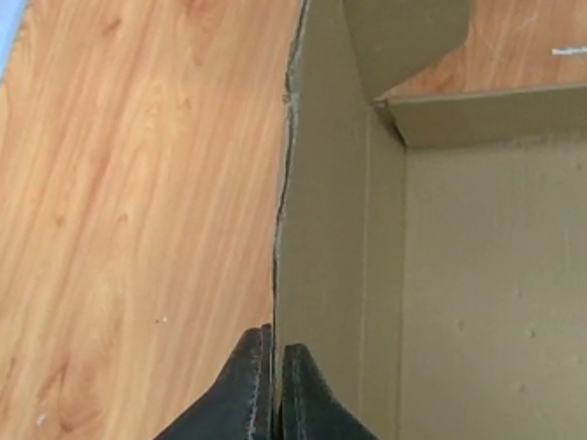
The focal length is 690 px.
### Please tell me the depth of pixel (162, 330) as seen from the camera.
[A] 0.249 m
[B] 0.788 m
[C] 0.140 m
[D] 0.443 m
[D] 0.443 m

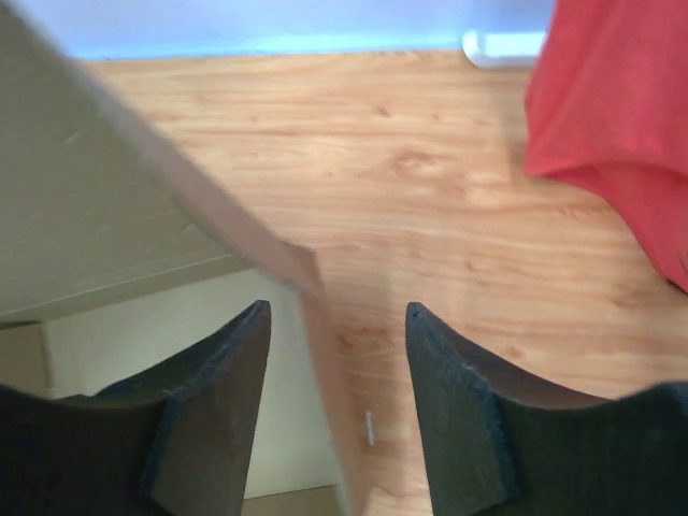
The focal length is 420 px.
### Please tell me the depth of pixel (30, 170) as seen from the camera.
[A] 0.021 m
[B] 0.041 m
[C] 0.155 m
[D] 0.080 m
[C] 0.155 m

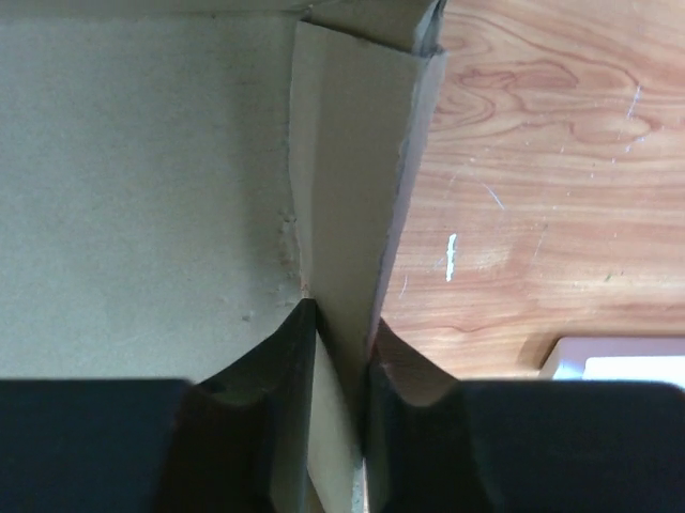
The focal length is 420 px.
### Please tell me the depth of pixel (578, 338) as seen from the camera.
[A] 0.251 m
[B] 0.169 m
[A] 0.251 m

